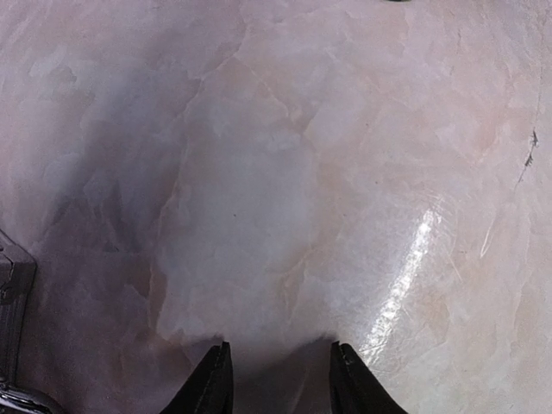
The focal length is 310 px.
Question: Measure how far the surface at [480, 90] and the surface at [184, 279] are from each other. Answer in mm. No need to be exact.
Answer: 146 millimeters

Question: Kindly provide the distance between the surface at [62, 265] and the surface at [492, 361]. Answer in mm. No need to be exact.
Answer: 183 millimeters

Question: The surface at [480, 90]: less than 80 millimeters from camera?
Answer: no

Question: In this picture, how far from the camera is the surface at [332, 239] (mm)? No need to be exact.
Answer: 102 millimeters

Question: Give me the depth of the surface at [103, 320]. Answer in mm. No need to be exact.
Answer: 98 millimeters

Question: At what distance from the camera does the surface at [492, 259] appear (mm)? No need to be exact.
Answer: 100 millimeters

